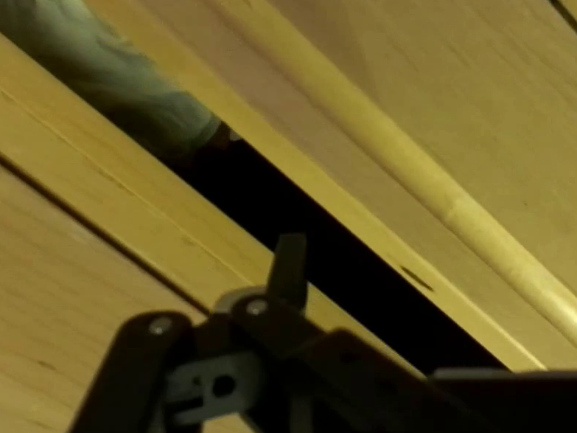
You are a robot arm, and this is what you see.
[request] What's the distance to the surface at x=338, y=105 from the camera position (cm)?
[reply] 20.9cm
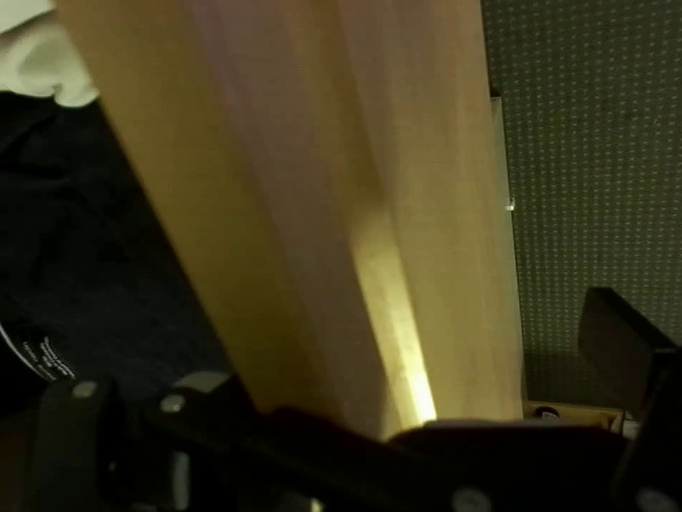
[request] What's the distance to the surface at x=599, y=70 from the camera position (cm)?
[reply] 116.4cm
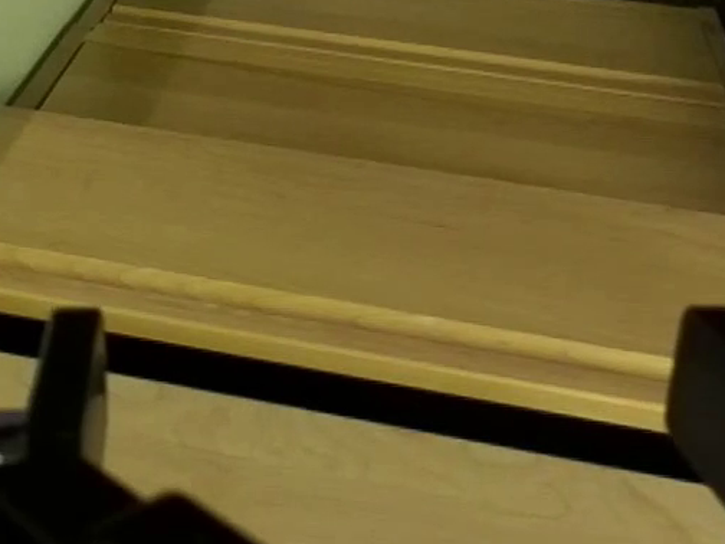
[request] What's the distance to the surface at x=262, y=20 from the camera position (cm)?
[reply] 109.6cm
